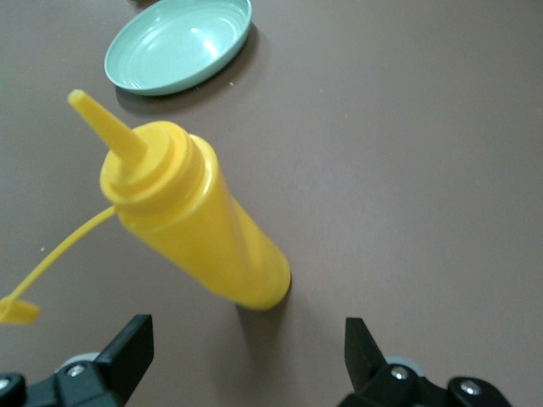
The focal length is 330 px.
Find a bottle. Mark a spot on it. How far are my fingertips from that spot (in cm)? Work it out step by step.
Where the fingertips would meet: at (251, 324), depth ≈ 16.4 cm
Bottle: at (163, 182), depth ≈ 10.8 cm
Ahead = object depth - fingertip depth = 10.8 - 16.4 = -5.6 cm
Right of the fingertips ≈ -2.5 cm
Down from the fingertips ≈ -6.7 cm
Total distance = sqrt(ahead^2 + right^2 + down^2) = sqrt((-5.6)^2 + (-2.5)^2 + (-6.7)^2) = 9.1 cm
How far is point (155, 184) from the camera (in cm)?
10.8
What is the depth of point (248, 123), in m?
0.326
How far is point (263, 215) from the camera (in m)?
0.268
